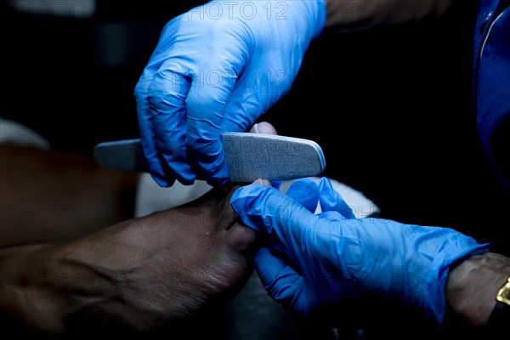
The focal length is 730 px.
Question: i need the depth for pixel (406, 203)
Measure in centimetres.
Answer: 70.1 centimetres

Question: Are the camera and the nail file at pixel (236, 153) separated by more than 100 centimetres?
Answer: no

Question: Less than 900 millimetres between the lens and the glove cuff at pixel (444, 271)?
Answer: yes

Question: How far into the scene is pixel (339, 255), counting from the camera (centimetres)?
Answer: 53.9 centimetres

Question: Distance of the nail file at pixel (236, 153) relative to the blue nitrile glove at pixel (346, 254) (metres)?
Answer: 0.128 metres

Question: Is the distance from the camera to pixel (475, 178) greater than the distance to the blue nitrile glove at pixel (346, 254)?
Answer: yes

